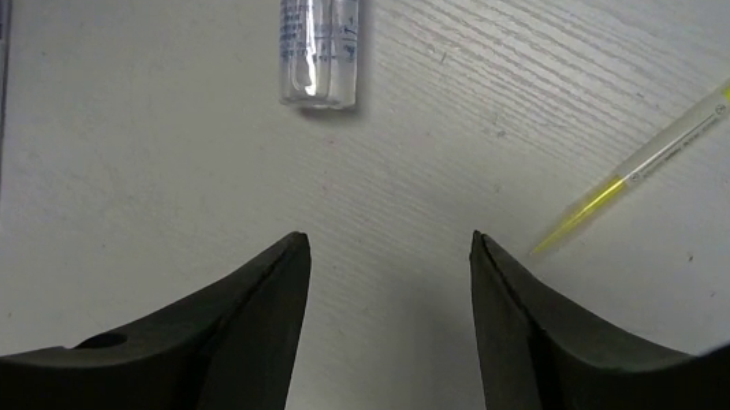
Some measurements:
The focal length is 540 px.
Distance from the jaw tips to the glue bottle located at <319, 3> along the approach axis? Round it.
11cm
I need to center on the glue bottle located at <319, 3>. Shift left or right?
left
